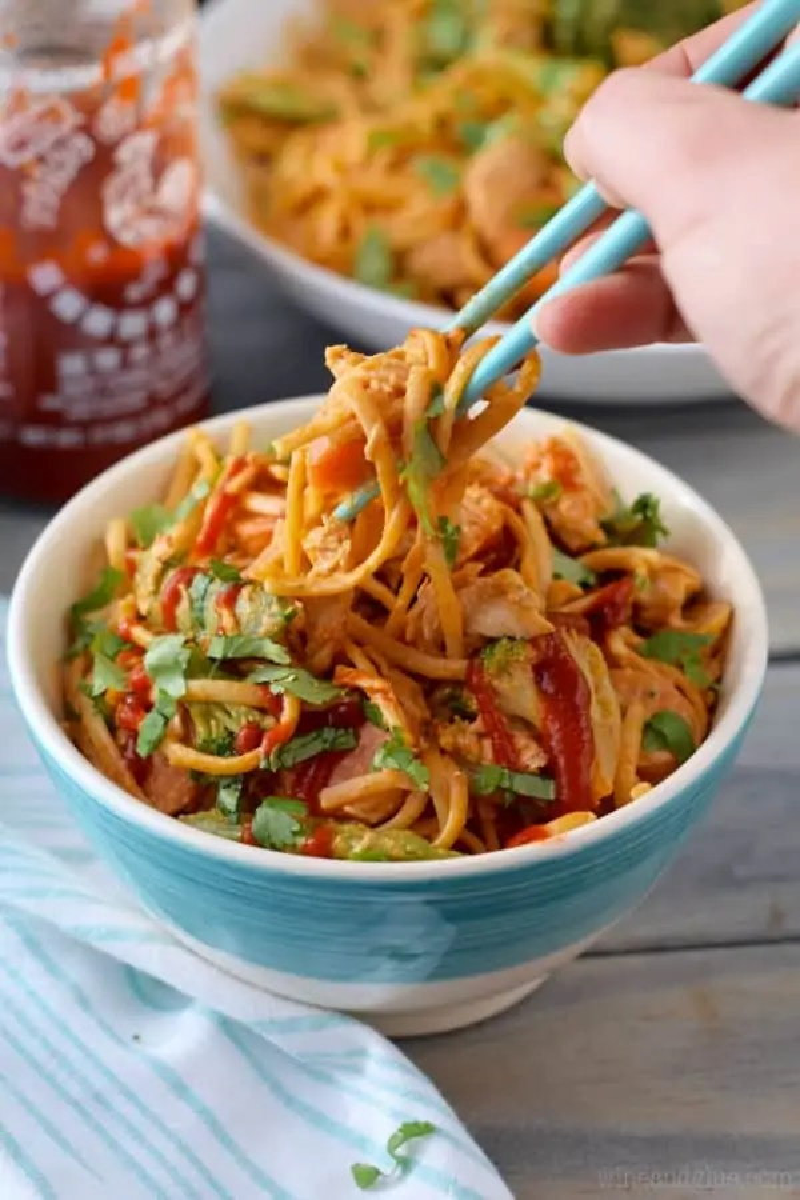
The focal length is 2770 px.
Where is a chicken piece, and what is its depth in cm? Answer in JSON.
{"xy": [504, 192], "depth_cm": 77.1}
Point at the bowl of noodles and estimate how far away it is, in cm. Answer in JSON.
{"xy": [387, 683], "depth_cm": 56.5}
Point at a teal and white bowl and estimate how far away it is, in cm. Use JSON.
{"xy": [382, 910], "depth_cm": 53.5}
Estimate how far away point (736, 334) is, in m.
0.471
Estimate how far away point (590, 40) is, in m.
0.835
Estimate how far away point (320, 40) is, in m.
0.888
